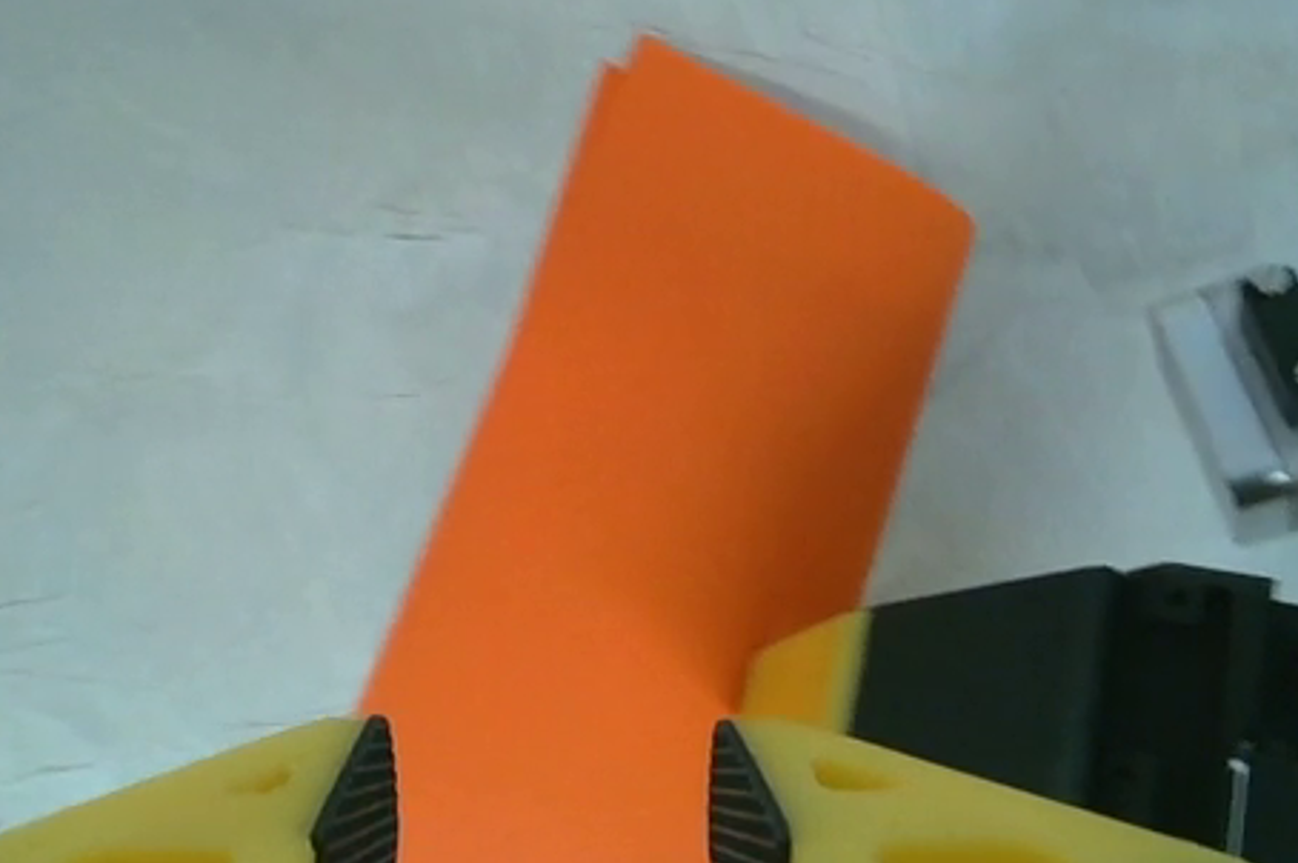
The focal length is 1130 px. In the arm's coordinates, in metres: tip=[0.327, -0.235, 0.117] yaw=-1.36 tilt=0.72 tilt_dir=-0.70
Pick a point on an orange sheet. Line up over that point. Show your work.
Orange sheet: at (676, 484)
Where the gripper would land: (182, 565)
Gap right in the image ≈ 0.097 m
Gap up in the image ≈ 0.004 m
Image right, in the arm's axes = (cos(yaw), sin(yaw)) = (cos(-1.36), sin(-1.36)) = (0.209, -0.978)
Image up, in the arm's axes = (-sin(yaw), cos(yaw)) = (0.978, 0.209)
Move = gap right * image right + gap up * image up = 0.097 * (0.209, -0.978) + 0.004 * (0.978, 0.209) = (0.024, -0.094) m
New position = tip + move = (0.327, -0.235) + (0.024, -0.094) = (0.351, -0.329) m
Length of the move = sqrt(0.024^2 + (-0.094)^2) = 0.097 m
Lined up already (within 0.02 m)? 0.097 >= 0.02, so no
